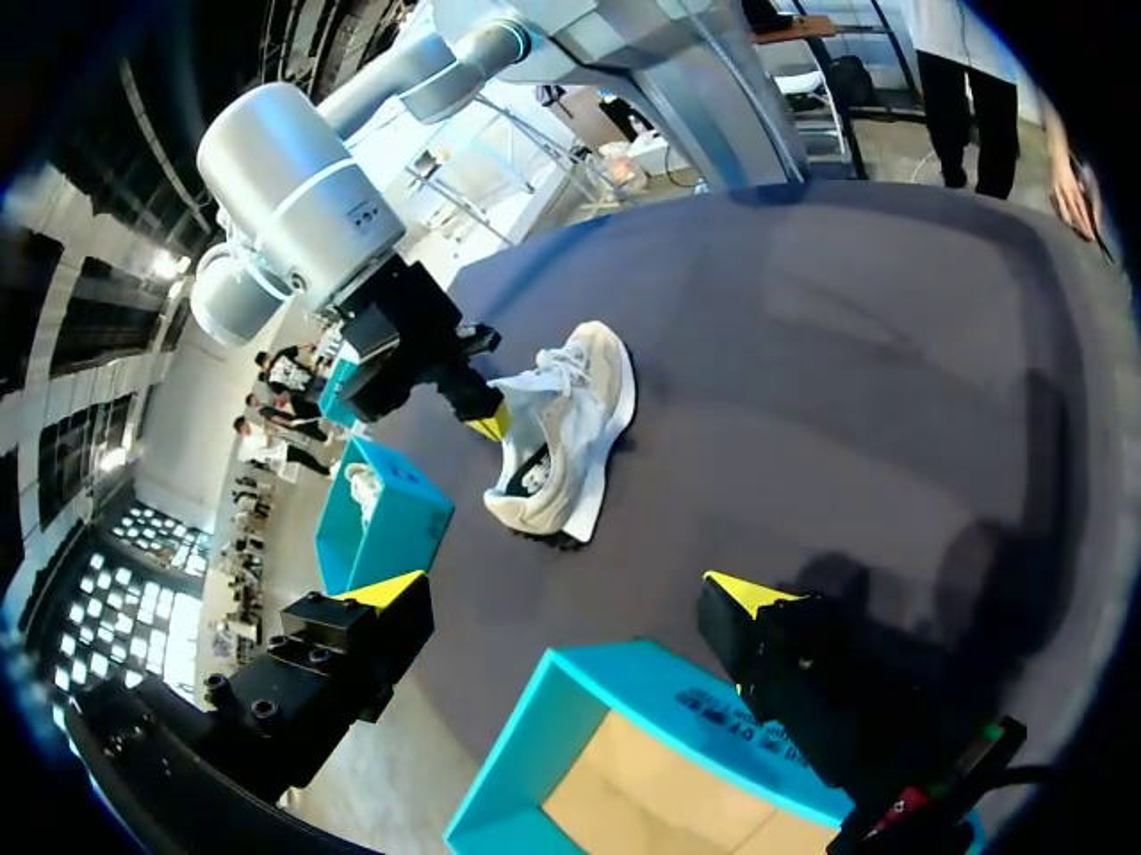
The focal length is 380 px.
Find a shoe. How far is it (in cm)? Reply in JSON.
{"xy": [573, 405], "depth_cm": 39.9}
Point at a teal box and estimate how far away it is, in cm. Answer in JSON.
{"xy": [330, 414], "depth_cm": 146.8}
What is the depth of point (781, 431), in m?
0.32
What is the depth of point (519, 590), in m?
0.46
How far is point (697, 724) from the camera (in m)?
0.18
